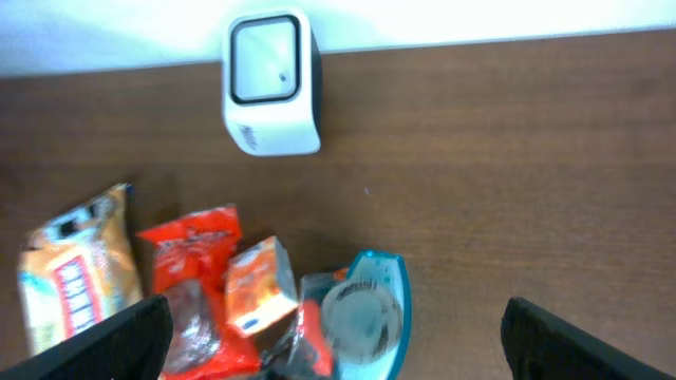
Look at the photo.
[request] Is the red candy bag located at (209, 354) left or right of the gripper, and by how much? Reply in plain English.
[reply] Taken left-right from the claw, the red candy bag located at (209, 354) is located 3.9 inches to the left.
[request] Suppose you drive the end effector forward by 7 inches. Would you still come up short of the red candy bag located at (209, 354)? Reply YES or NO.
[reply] NO
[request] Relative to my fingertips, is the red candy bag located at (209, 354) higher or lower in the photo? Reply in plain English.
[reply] The red candy bag located at (209, 354) is lower in the photo.
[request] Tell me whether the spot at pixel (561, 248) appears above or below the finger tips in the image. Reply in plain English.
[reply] In the image, the spot at pixel (561, 248) is above the finger tips.
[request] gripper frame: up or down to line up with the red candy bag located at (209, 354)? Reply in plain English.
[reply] To aim directly at the red candy bag located at (209, 354), the end effector must shift, in its own frame, down.
